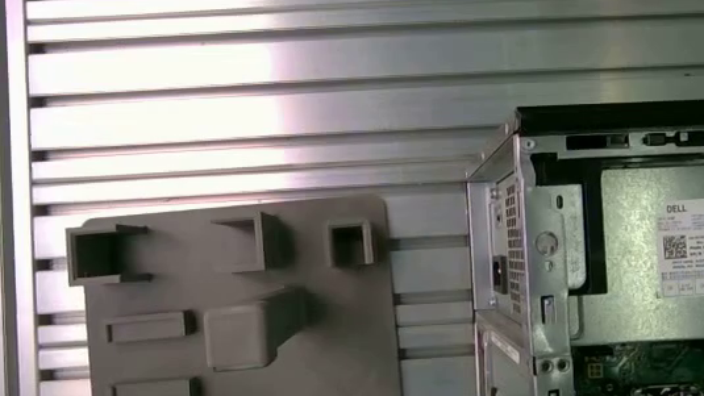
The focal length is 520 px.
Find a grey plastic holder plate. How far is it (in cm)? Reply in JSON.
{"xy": [326, 391], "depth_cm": 37.0}
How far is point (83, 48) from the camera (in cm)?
38.2
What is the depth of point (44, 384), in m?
0.371
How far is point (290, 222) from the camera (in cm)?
37.4
